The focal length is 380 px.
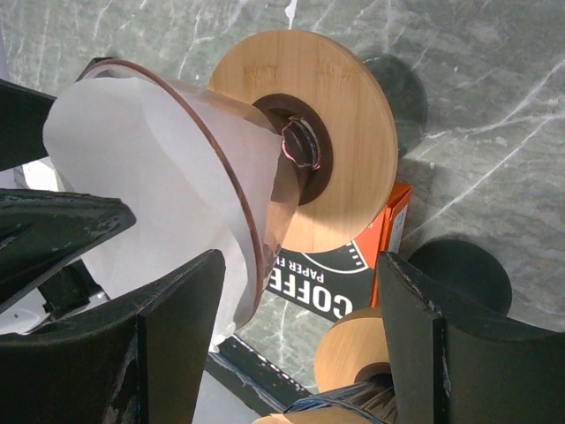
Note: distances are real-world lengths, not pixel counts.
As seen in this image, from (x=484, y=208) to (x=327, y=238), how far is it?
0.158m

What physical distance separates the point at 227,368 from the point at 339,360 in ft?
1.293

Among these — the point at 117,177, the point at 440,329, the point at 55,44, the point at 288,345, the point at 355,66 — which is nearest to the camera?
the point at 440,329

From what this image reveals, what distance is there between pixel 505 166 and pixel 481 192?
0.026 m

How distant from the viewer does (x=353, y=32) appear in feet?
0.992

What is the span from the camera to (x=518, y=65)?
245mm

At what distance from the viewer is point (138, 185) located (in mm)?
144

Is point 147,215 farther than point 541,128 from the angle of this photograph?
No

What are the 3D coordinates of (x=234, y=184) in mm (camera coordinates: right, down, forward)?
(-14, -8, 117)

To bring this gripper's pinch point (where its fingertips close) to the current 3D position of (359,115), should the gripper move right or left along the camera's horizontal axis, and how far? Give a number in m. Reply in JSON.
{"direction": "right", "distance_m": 0.029}

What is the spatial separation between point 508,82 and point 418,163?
0.088 meters

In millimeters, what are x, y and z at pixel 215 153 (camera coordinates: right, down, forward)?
(-20, -18, 116)

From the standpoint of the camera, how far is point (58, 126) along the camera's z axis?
140 mm

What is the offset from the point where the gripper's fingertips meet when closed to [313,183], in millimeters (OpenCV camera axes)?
(10, -33, 56)

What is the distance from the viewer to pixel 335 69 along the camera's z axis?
6.83 inches

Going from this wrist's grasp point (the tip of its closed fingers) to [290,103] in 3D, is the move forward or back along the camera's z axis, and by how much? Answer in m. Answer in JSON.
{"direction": "forward", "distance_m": 0.045}

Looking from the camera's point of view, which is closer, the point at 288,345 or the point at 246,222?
the point at 246,222

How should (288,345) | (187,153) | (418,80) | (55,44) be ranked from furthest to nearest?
(55,44)
(288,345)
(418,80)
(187,153)

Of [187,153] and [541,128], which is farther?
[541,128]

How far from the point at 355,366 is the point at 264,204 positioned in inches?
5.61

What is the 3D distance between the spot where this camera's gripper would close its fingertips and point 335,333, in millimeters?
103

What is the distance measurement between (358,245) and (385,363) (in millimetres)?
105

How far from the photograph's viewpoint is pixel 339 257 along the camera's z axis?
1.044 feet

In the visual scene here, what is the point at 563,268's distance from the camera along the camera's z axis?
27.1 cm

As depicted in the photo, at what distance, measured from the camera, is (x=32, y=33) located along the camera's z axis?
0.571m

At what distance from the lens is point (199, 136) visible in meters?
0.117

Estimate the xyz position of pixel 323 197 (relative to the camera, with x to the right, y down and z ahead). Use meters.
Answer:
(0.022, -0.008, 0.202)
